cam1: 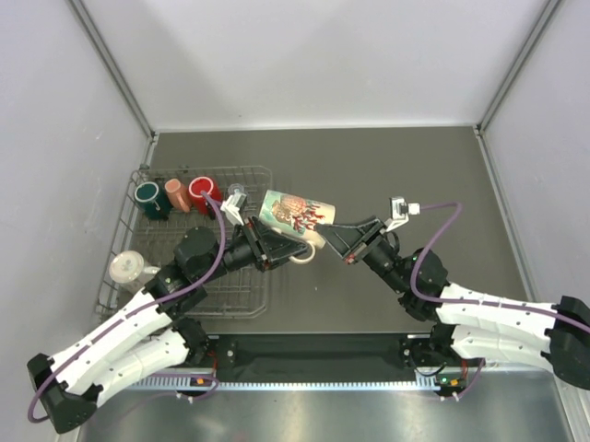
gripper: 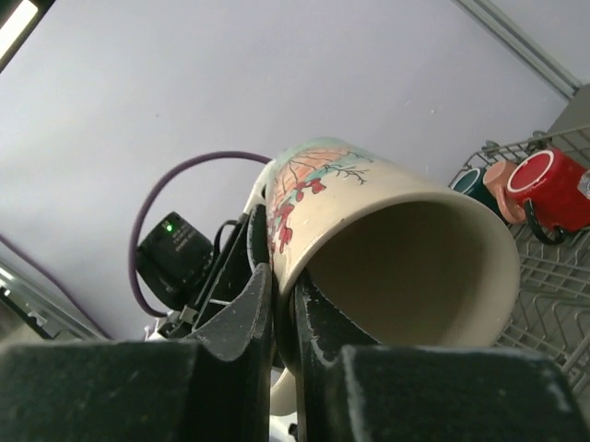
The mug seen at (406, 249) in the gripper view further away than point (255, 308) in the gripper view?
yes

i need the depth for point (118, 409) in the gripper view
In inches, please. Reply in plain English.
The distance from the camera to point (118, 409) in the gripper view comes out to 1.2 inches.

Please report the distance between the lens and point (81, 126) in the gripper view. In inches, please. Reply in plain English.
Seen from the camera, point (81, 126) in the gripper view lies at a depth of 27.8 inches.

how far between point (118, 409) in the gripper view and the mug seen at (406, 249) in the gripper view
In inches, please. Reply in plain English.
A straight line from point (118, 409) in the gripper view to the mug seen at (406, 249) in the gripper view would be 7.2 inches long.

